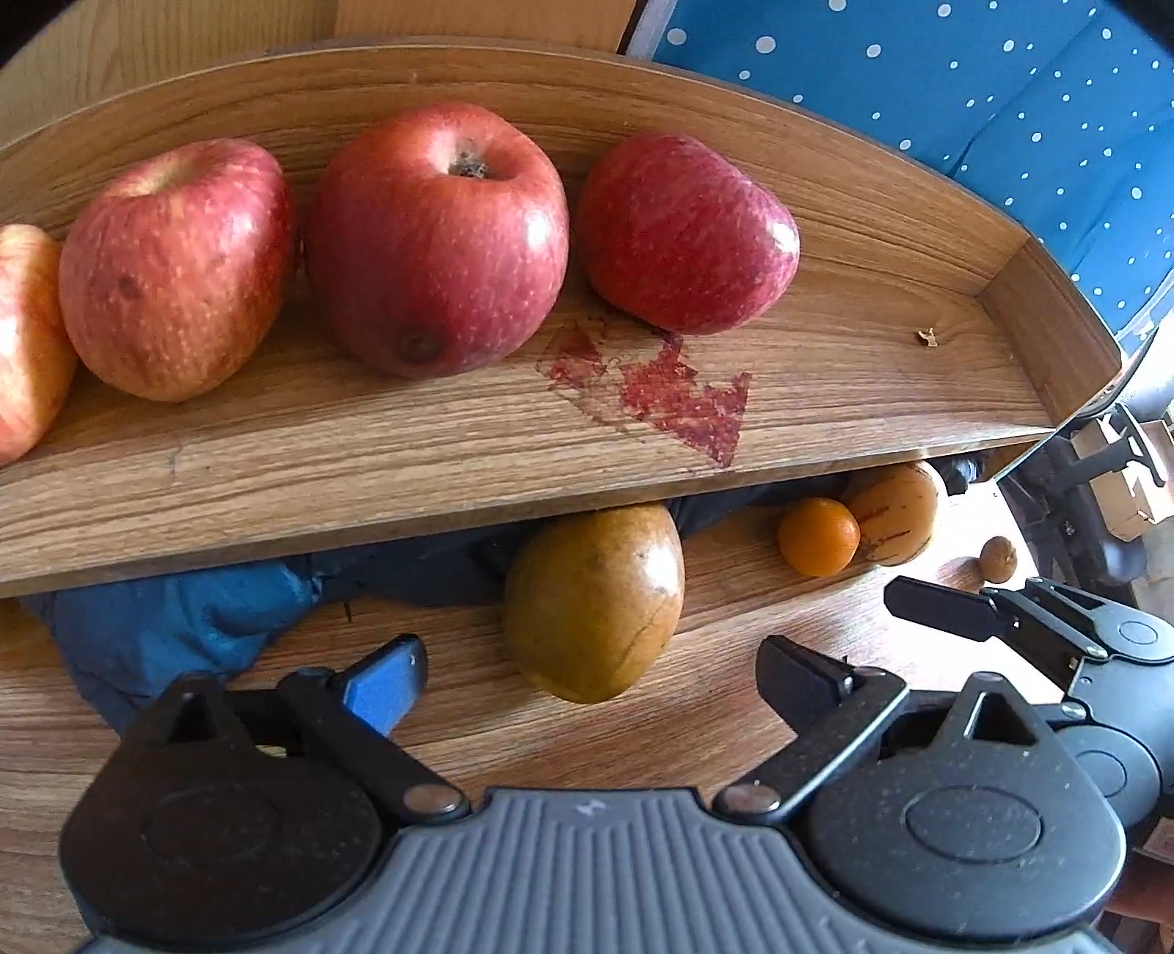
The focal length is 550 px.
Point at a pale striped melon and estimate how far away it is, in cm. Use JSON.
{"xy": [897, 514], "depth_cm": 20.6}
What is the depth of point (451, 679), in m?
0.166
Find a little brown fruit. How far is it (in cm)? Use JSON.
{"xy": [999, 560], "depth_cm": 24.4}
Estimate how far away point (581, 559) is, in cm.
14.5
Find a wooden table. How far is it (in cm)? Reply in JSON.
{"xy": [661, 734], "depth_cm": 17.6}
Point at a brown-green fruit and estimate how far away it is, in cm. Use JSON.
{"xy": [595, 602], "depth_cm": 14.3}
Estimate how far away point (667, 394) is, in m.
0.155
